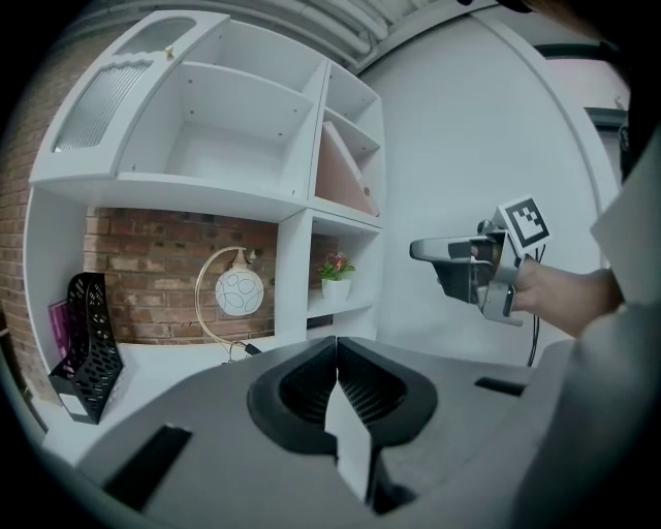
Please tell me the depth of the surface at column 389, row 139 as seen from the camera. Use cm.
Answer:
about 63 centimeters
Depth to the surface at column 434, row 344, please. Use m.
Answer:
about 0.47 meters
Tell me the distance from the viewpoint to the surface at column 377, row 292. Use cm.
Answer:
about 52 centimeters
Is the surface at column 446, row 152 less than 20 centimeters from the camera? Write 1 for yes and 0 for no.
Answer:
0
